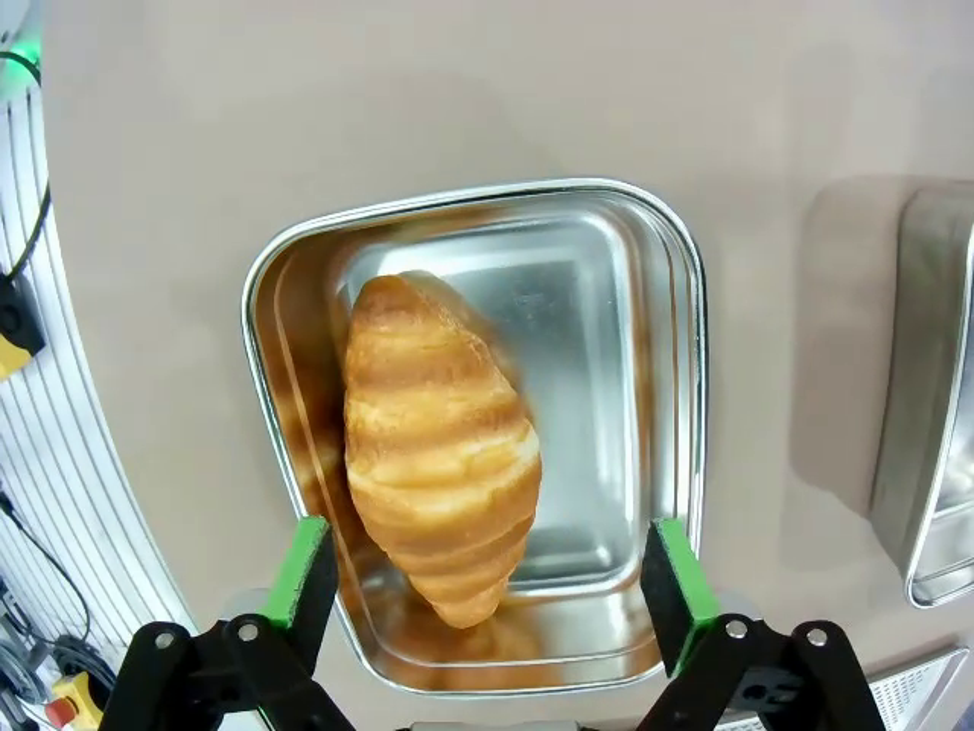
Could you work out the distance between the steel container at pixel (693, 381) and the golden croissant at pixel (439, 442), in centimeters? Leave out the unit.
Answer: 7.9
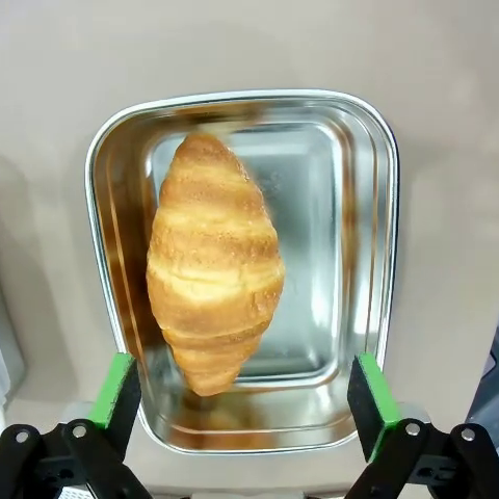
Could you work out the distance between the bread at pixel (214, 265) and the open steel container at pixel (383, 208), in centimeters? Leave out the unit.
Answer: 7.7
